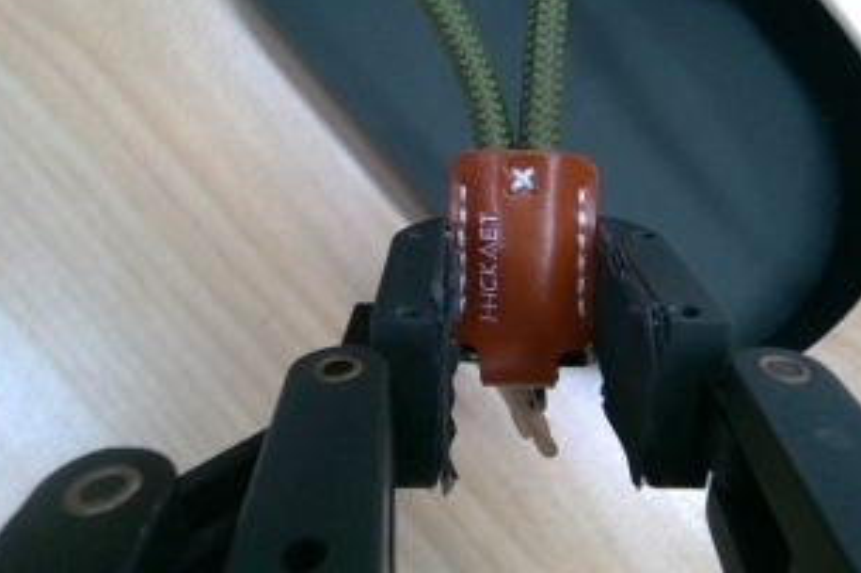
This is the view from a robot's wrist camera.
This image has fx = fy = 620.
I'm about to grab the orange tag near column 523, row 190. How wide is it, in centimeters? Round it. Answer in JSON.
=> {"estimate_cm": 2}
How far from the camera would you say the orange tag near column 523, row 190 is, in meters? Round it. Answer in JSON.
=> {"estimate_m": 0.09}
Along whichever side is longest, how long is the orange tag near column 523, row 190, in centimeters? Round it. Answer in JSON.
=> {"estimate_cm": 4}
